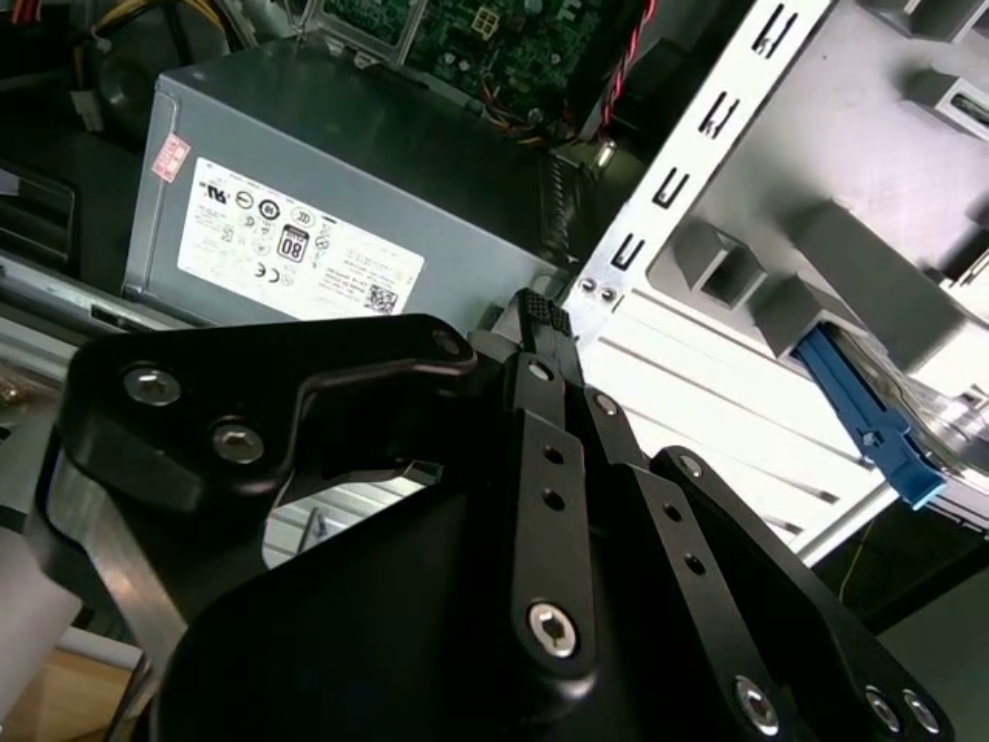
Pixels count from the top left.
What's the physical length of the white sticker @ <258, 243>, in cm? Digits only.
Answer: 7.7
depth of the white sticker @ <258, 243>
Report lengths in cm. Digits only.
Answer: 20.6
